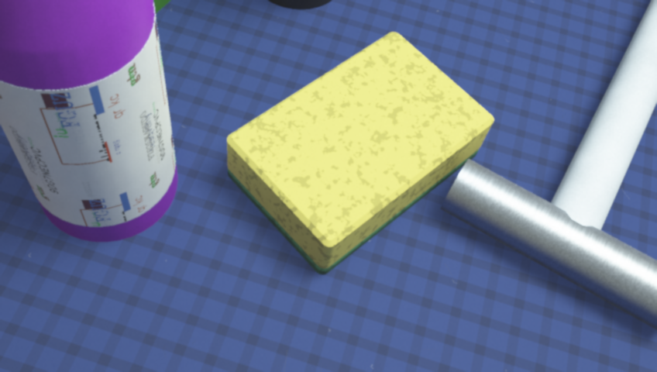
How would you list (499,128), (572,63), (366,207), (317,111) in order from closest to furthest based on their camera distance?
(366,207) < (317,111) < (499,128) < (572,63)

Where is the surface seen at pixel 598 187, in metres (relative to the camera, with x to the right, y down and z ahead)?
(0.122, 0.001, 0.325)

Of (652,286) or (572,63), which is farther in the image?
(572,63)

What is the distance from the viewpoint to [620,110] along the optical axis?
0.350 meters

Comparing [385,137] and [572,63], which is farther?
[572,63]

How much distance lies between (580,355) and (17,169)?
264 millimetres

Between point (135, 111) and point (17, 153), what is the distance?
0.053 metres

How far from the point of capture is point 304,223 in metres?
0.295

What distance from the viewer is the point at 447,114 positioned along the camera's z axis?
32.9cm

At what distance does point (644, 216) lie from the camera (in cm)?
35.0

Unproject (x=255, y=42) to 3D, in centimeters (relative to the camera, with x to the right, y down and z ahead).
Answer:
(-3.9, -7.6, 38.0)

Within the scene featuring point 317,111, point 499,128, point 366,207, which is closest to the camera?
point 366,207

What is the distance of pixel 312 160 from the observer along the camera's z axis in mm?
309

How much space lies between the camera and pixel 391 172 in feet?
1.017

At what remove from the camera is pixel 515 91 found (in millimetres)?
382

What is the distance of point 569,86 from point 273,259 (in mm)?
190

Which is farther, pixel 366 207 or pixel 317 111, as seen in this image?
pixel 317 111

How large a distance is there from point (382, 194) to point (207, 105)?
10.7 cm

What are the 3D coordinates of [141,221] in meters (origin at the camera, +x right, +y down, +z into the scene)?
(-0.081, 0.015, 0.310)

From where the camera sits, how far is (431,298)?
316 mm

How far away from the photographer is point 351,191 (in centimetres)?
30.3

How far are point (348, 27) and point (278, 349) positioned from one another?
0.184 m

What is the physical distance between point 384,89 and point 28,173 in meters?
0.158
